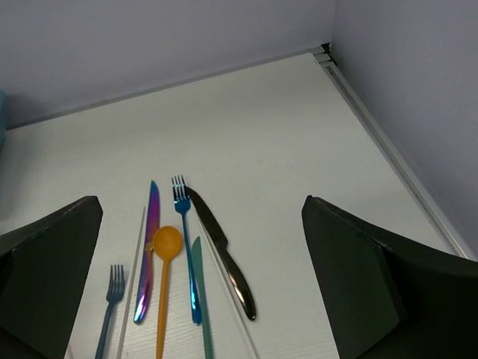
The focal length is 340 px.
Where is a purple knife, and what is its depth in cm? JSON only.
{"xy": [153, 218], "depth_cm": 50.2}
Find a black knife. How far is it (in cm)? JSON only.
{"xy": [241, 286], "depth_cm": 41.4}
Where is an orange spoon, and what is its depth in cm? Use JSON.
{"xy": [166, 240], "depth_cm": 46.6}
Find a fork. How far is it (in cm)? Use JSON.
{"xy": [181, 198], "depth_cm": 51.3}
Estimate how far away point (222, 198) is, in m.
0.506
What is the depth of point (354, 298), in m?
0.097
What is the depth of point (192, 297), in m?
0.417
